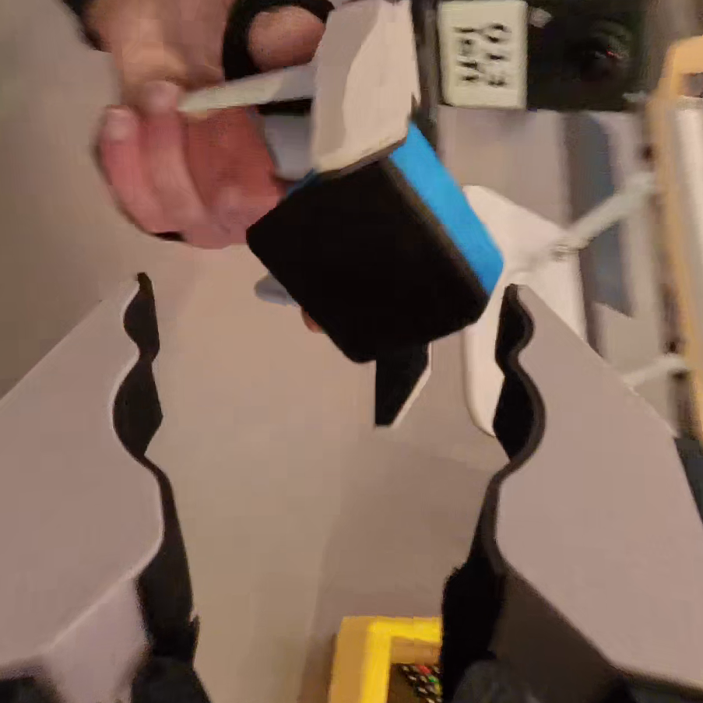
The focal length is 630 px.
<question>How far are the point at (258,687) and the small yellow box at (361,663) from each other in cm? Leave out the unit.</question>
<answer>5.8</answer>
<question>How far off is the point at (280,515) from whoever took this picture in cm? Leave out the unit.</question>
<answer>36.1</answer>
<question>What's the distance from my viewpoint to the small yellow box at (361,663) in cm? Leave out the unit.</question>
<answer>31.8</answer>
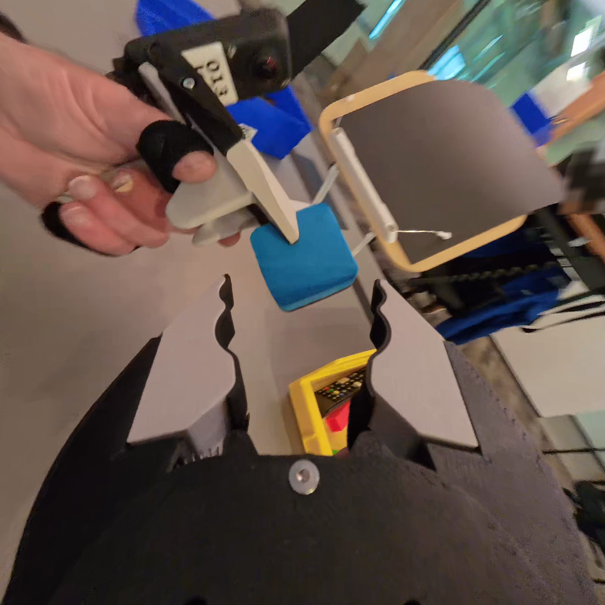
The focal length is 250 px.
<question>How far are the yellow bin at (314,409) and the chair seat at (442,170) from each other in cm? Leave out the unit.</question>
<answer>42.2</answer>
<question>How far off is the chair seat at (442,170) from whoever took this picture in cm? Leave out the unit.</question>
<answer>41.7</answer>
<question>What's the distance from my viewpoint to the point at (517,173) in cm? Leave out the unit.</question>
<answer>42.9</answer>
